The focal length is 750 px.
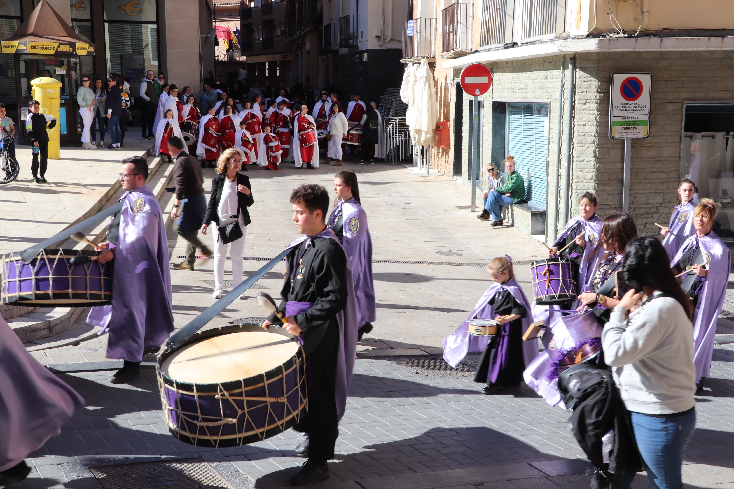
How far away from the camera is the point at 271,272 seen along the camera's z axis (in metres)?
11.0

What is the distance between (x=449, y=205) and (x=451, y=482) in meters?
13.6

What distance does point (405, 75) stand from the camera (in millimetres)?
23156

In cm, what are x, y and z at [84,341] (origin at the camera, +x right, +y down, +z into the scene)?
(-282, 97, 746)

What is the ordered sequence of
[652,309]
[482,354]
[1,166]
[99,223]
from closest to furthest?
[652,309] → [482,354] → [99,223] → [1,166]

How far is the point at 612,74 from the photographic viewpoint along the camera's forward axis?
1186 centimetres

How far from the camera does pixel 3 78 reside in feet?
85.8

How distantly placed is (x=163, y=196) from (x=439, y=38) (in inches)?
400

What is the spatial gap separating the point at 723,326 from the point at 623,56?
494cm

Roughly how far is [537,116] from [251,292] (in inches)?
301

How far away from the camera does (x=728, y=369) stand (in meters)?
7.21

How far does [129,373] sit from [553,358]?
3.53 metres

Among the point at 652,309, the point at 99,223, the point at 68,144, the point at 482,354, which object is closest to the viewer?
the point at 652,309

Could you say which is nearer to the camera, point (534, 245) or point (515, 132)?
point (534, 245)

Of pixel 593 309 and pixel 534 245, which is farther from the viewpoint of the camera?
pixel 534 245

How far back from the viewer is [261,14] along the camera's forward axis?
209 ft

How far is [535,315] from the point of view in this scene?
276 inches

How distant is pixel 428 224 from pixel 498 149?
283cm

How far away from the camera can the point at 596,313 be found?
5.00 meters

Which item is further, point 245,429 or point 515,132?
point 515,132

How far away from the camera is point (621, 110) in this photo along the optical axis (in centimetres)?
1191

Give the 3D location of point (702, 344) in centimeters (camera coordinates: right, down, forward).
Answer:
(294, 87, 654)

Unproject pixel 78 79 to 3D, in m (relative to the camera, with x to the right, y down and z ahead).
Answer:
(-8.34, -4.78, 21.64)
